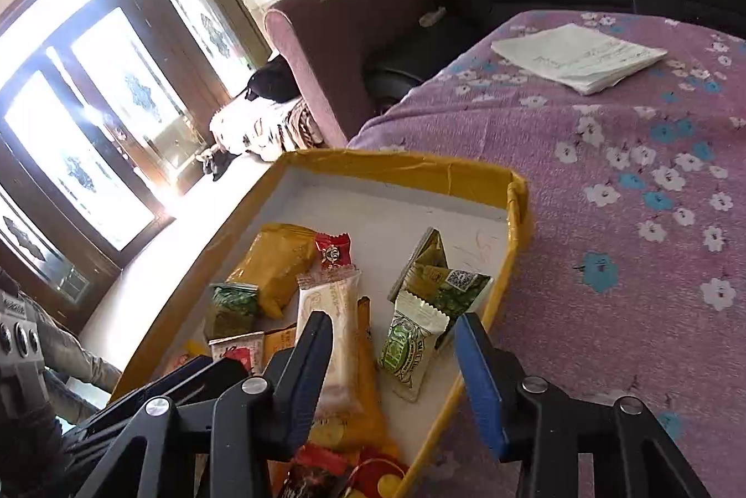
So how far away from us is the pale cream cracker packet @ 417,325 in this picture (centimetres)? About 16.7 centimetres
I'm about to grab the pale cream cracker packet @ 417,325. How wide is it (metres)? About 0.027 metres
